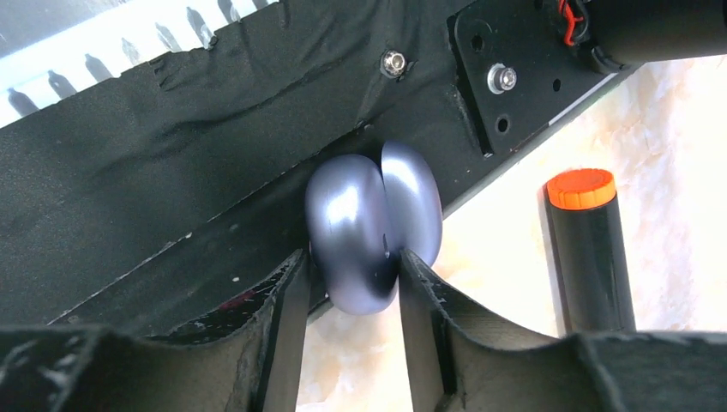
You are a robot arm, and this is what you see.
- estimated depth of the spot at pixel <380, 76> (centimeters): 14.6
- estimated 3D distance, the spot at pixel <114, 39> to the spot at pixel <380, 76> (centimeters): 8.9
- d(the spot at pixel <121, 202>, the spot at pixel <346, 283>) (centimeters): 8.0
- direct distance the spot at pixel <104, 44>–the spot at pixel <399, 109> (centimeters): 10.3
